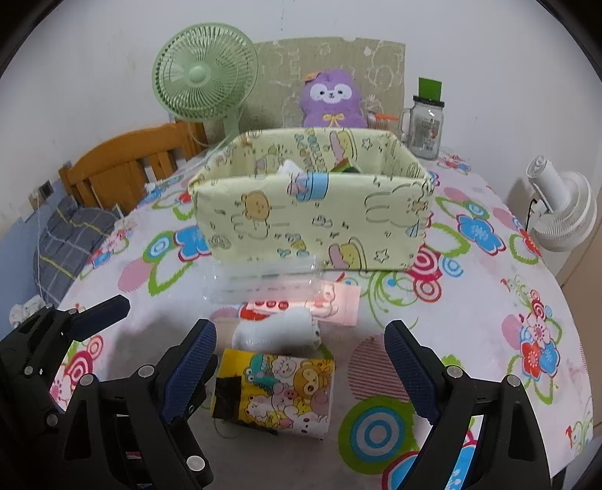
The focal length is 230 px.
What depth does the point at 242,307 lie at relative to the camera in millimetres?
196

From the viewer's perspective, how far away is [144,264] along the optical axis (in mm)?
249

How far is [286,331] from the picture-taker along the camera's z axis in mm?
155

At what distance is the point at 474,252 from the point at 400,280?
11.7cm

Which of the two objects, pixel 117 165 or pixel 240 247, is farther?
pixel 117 165

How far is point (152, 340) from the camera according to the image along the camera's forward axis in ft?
0.559

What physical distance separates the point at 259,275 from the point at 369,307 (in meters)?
0.103

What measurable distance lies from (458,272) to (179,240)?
0.334m

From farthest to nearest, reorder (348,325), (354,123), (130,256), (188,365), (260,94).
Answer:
(260,94) > (354,123) > (130,256) > (348,325) > (188,365)

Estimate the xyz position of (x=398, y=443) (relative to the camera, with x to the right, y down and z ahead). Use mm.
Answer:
(65, 127, 100)

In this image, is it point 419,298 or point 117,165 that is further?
point 117,165

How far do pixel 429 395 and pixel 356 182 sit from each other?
0.437 ft

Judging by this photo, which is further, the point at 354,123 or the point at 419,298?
the point at 354,123

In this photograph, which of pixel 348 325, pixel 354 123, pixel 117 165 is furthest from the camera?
pixel 117 165

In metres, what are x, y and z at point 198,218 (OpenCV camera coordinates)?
(-0.089, -0.024, 0.188)

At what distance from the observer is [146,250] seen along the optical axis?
27.1cm

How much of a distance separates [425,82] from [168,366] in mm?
563

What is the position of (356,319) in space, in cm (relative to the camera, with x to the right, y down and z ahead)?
(4.4, 5.8, 17.4)

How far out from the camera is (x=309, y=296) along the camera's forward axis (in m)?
0.189

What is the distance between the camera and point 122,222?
0.339 meters

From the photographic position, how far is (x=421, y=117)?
394 millimetres

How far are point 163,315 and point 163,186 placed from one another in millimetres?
352

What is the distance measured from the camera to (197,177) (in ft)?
0.581
